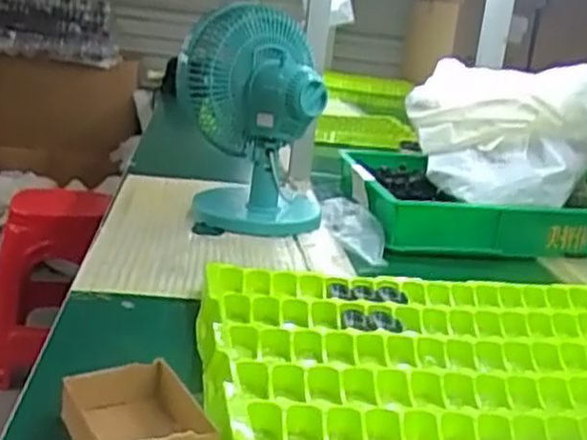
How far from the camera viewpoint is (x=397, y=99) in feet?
8.465

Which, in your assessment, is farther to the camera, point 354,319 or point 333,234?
point 333,234

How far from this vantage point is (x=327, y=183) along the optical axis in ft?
4.934

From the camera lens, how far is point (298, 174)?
1.439 metres

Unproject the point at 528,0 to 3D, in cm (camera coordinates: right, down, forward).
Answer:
(77.4, -72.3, 248.5)

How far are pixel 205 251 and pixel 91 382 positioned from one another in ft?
1.521

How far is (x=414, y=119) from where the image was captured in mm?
1206

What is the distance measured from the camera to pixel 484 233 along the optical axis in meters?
1.090

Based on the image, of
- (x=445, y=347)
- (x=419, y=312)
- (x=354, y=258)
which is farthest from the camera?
(x=354, y=258)

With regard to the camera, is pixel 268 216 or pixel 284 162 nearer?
pixel 268 216

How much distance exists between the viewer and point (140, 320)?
811mm

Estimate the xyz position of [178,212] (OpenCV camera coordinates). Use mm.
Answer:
(-188, -12, 1239)

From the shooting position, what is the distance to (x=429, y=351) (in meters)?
0.748

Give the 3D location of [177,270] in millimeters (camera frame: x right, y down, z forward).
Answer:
(-146, 64, 955)

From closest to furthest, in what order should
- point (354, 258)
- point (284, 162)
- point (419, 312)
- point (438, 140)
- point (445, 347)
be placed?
point (445, 347) → point (419, 312) → point (354, 258) → point (438, 140) → point (284, 162)

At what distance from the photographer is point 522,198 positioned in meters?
1.088

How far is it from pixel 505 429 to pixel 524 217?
54.0cm

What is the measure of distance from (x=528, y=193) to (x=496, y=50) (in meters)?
0.460

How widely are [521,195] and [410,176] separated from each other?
7.84 inches

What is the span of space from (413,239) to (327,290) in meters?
0.272

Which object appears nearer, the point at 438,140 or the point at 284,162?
the point at 438,140

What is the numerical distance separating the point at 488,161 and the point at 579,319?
0.322 meters

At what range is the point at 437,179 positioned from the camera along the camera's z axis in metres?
1.170
